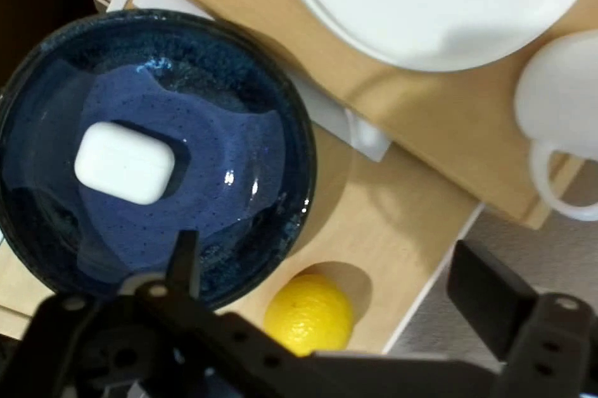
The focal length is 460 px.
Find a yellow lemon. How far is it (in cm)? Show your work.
Pixel: (310, 316)
Opposite edges: (278, 291), (347, 343)
Size in pixels = √((347 - 278)² + (343 - 291)²) = 86 px
Physical size ≈ 6.5 cm
Distance from the camera = focal length · physical size / size in pixels = 460 · 6.5 / 86 = 34.8 cm
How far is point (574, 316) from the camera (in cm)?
11.1
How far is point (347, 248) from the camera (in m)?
0.40
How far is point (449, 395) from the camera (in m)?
0.09
